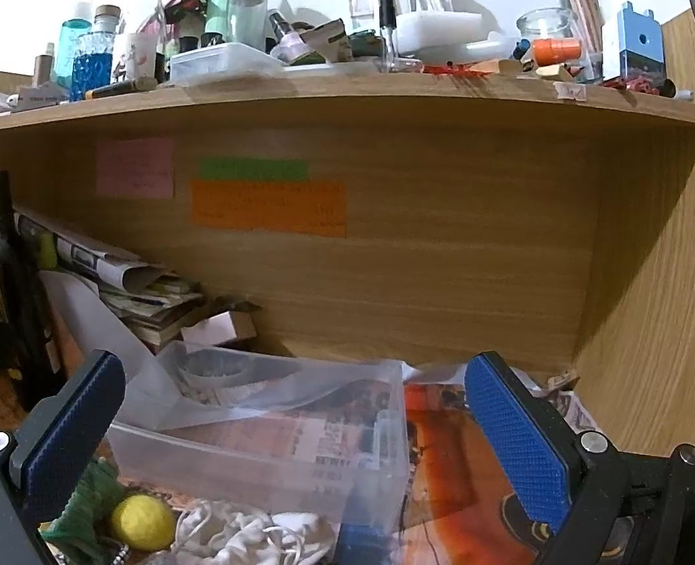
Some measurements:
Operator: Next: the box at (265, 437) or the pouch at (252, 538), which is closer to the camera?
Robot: pouch
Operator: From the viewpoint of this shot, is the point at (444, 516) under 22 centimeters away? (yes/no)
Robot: no
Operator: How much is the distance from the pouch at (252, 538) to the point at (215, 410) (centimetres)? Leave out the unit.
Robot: 23.4
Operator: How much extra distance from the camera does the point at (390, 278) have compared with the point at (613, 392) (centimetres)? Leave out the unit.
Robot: 14.2
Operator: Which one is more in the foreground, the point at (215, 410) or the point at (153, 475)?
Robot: point at (153, 475)
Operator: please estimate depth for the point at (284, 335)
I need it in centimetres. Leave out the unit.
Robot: 52.9
